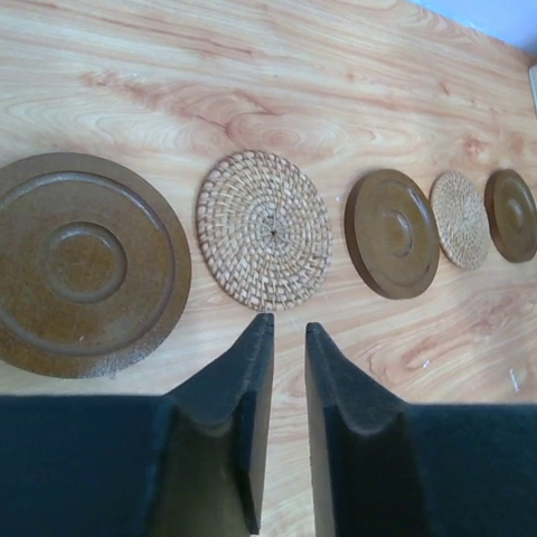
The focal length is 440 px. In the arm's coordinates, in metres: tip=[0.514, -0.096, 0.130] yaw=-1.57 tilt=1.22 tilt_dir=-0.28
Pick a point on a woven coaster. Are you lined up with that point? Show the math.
Woven coaster: pixel (264, 232)
Where the gripper would land if lowered vertically: (164, 345)
Offset right in the picture ≈ 0.056 m
Offset up in the picture ≈ 0.077 m
Picture right, in the arm's axes = (cos(yaw), sin(yaw)) = (cos(-1.57), sin(-1.57)) = (0.001, -1.000)
Picture up, in the arm's axes = (-sin(yaw), cos(yaw)) = (1.000, 0.001)
Move = offset right × picture right + offset up × picture up = 0.056 × (0.001, -1.000) + 0.077 × (1.000, 0.001) = (0.077, -0.056) m
Target = tip + move = (0.514, -0.096) + (0.077, -0.056) = (0.591, -0.152) m
Distance to move = √(0.077² + (-0.056)²) = 0.095 m
Lined up (within 0.02 m)? 0.095 ≥ 0.02, so no
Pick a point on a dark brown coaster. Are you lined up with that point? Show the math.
Dark brown coaster: pixel (510, 206)
Where the gripper would land if lowered vertically: (164, 345)
Offset right in the picture ≈ 0.391 m
Offset up in the picture ≈ 0.187 m
Picture right, in the arm's axes = (cos(yaw), sin(yaw)) = (cos(-1.57), sin(-1.57)) = (0.001, -1.000)
Picture up, in the arm's axes = (-sin(yaw), cos(yaw)) = (1.000, 0.001)
Move = offset right × picture right + offset up × picture up = 0.391 × (0.001, -1.000) + 0.187 × (1.000, 0.001) = (0.187, -0.391) m
Target = tip + move = (0.514, -0.096) + (0.187, -0.391) = (0.701, -0.487) m
Distance to move = √(0.187² + (-0.391)²) = 0.433 m
Lined up (within 0.02 m)? 0.433 ≥ 0.02, so no
